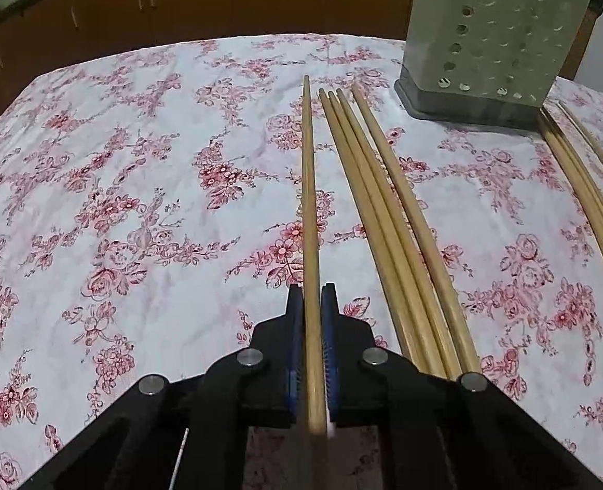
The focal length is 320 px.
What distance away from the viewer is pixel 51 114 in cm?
22.2

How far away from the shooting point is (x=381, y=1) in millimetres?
1013

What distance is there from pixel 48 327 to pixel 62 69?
1.213 ft

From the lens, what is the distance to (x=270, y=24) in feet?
3.628

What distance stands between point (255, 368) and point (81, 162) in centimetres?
19.6

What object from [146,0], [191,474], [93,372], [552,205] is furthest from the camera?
[146,0]

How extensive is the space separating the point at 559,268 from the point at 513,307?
1.89 inches

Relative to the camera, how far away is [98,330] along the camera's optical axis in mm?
120

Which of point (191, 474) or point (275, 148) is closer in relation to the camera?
point (191, 474)

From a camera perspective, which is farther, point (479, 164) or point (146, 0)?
point (146, 0)

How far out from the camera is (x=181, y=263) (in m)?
0.141

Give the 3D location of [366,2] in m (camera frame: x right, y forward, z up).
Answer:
(0.262, 1.022, 0.989)

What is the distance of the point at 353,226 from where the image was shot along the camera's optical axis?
154 mm

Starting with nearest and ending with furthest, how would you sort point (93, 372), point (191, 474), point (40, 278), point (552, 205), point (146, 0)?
point (191, 474) → point (93, 372) → point (40, 278) → point (552, 205) → point (146, 0)

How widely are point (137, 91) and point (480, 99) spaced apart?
285mm

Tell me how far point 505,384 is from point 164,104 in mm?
281

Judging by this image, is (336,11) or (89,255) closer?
(89,255)

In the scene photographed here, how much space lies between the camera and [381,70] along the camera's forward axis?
252 millimetres

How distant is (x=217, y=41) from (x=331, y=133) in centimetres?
21.0

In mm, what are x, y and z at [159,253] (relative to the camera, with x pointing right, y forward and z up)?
(-68, 144, -5)

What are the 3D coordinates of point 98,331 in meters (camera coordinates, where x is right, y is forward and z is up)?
(-0.091, 0.120, -0.041)

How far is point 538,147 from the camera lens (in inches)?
7.91

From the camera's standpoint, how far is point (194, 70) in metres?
0.249
